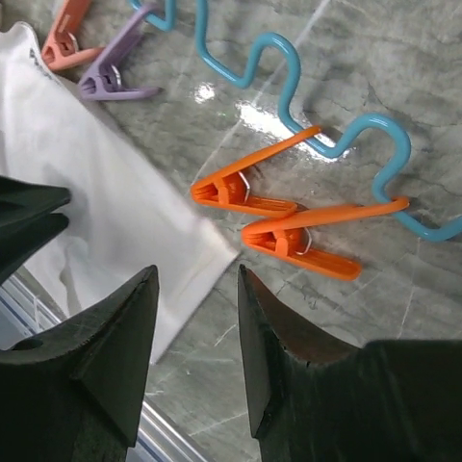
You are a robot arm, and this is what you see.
If a caption for this image read 'the purple clip at column 100, row 84 is on the right, the orange clip at column 224, row 190 is on the left', would the caption contain an error?
yes
From the camera's view, is it untrue that the orange clip at column 224, row 190 is not to the right of the thin orange-red clip at column 62, row 55?
yes
